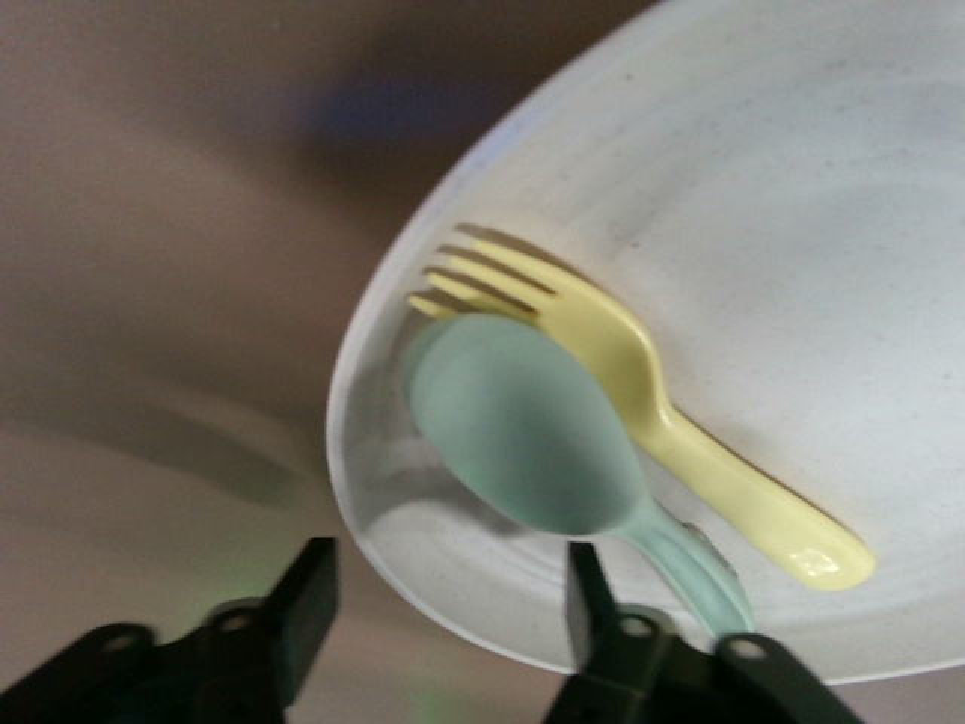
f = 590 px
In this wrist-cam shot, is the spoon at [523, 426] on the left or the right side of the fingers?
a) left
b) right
b) right
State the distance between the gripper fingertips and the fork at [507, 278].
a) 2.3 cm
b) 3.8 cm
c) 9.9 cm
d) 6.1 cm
c) 9.9 cm
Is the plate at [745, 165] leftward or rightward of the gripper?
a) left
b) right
b) right
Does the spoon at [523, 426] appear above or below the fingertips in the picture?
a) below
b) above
b) above
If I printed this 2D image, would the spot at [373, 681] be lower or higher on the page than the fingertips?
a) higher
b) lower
b) lower
